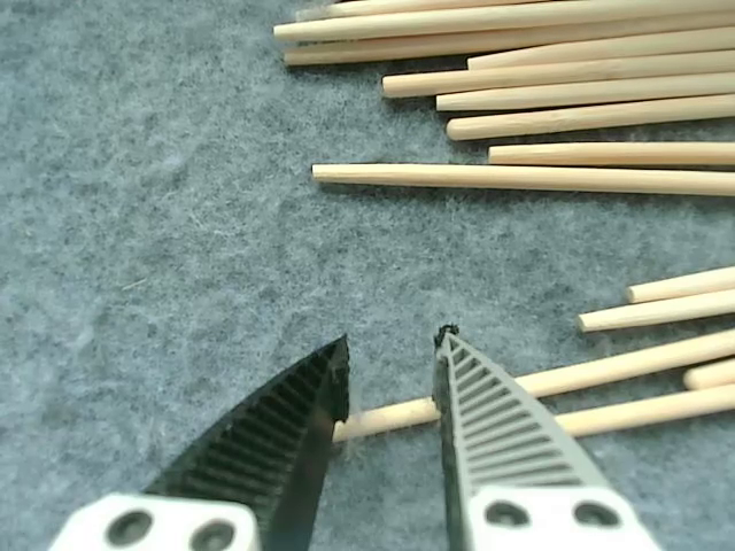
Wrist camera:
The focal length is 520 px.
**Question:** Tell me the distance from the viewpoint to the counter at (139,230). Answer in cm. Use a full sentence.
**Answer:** The distance from the camera to the counter at (139,230) is 14.1 cm.

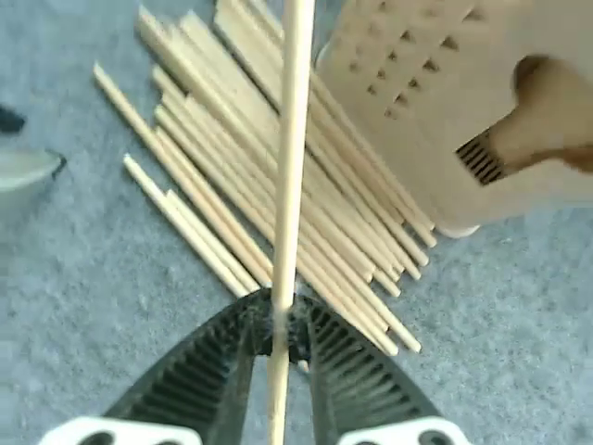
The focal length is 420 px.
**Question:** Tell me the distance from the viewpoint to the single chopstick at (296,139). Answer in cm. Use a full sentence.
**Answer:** The distance from the camera to the single chopstick at (296,139) is 9.8 cm.

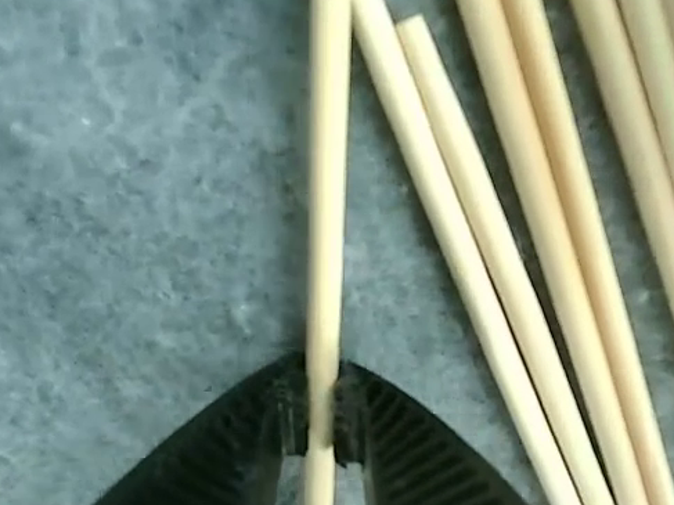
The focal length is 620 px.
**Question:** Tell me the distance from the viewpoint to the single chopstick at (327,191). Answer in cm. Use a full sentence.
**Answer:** The distance from the camera to the single chopstick at (327,191) is 10.2 cm.

